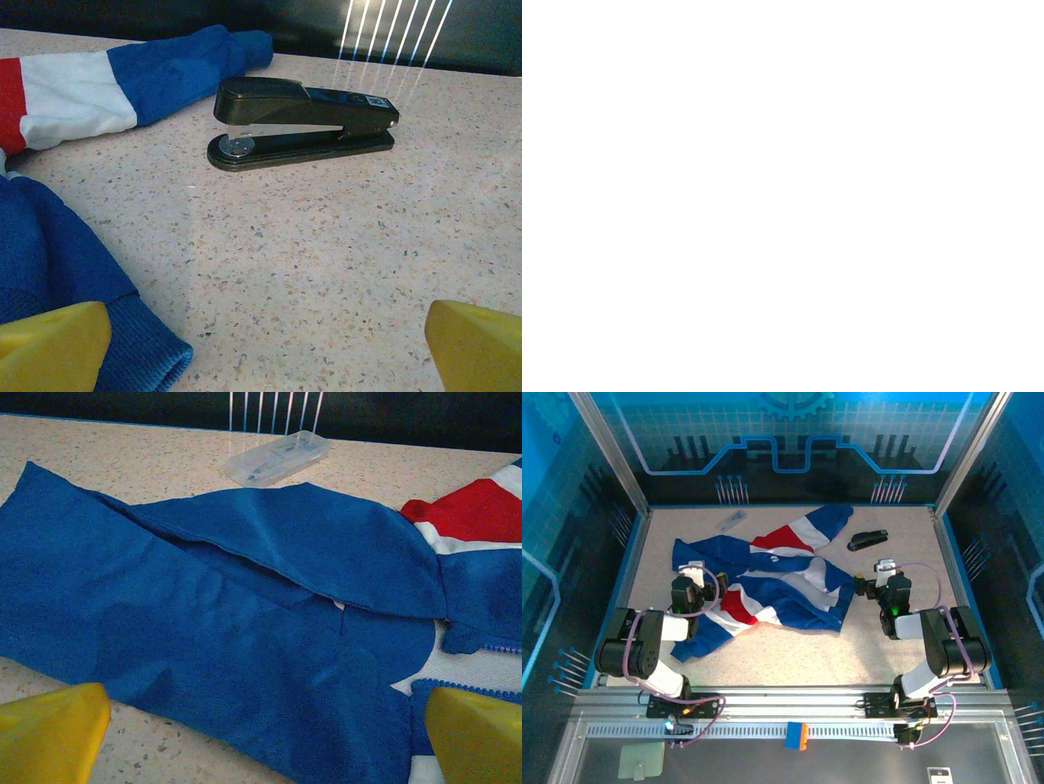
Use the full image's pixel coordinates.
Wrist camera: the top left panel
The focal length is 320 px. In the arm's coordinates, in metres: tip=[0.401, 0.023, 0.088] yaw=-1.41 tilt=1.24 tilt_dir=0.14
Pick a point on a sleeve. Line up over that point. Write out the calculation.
Sleeve: pixel (122, 78)
Going straight down, the gripper lands at: (256, 389)
Error right in the picture ≈ -0.136 m
Error up in the picture ≈ 0.261 m
Picture right, in the arm's axes = (cos(yaw), sin(yaw)) = (cos(-1.41), sin(-1.41)) = (0.160, -0.987)
Picture up, in the arm's axes = (-sin(yaw), cos(yaw)) = (0.987, 0.160)
Move = error right × picture right + error up × picture up = -0.136 × (0.160, -0.987) + 0.261 × (0.987, 0.160) = (0.236, 0.176) m
New position = tip + move = (0.401, 0.023) + (0.236, 0.176) = (0.637, 0.199) m
Distance to move = √(0.236² + 0.176²) = 0.294 m
Lined up already (within 0.02 m)? 0.294 ≥ 0.02, so no
